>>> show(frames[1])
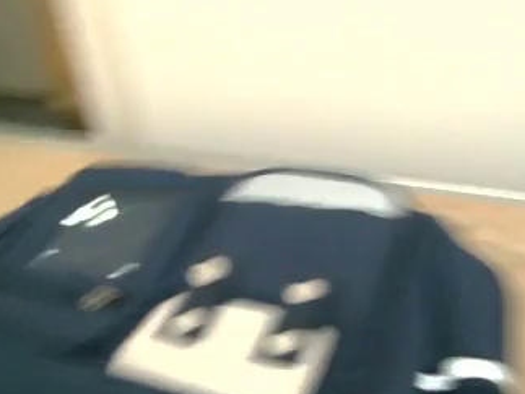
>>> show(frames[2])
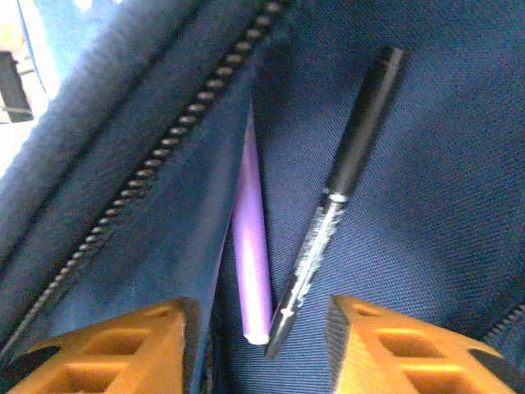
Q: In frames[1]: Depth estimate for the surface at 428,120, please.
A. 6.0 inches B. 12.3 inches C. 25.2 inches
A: C. 25.2 inches
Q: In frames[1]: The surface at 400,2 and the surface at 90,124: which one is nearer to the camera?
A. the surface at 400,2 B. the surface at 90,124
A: A. the surface at 400,2
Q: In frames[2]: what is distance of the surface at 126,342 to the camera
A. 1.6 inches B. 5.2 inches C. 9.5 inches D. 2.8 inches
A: D. 2.8 inches
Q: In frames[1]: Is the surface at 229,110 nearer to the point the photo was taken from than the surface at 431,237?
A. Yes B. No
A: B. No
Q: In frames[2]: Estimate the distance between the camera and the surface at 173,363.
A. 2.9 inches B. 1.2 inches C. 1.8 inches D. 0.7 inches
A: A. 2.9 inches
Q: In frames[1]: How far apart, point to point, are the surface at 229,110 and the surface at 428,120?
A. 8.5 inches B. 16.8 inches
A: A. 8.5 inches
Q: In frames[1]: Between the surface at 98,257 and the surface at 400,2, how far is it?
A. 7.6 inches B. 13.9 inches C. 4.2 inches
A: B. 13.9 inches
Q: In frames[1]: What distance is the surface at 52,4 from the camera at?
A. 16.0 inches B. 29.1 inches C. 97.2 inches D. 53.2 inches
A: B. 29.1 inches
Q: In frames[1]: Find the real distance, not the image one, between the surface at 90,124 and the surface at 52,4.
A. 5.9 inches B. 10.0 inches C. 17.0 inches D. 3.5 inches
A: A. 5.9 inches
